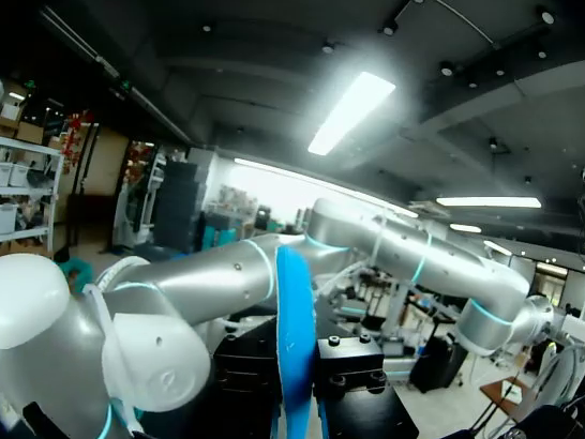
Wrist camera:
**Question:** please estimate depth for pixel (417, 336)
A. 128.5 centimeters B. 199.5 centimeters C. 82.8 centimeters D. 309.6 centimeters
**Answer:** B.

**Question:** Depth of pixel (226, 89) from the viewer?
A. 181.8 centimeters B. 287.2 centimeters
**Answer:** B.

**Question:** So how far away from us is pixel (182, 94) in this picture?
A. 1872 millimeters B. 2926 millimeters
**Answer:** B.

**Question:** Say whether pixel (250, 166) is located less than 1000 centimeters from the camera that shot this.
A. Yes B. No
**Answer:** A.

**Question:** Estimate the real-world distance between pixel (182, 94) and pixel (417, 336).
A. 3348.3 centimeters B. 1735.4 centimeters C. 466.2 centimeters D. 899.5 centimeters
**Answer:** C.

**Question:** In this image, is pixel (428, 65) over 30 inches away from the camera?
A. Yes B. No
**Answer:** A.

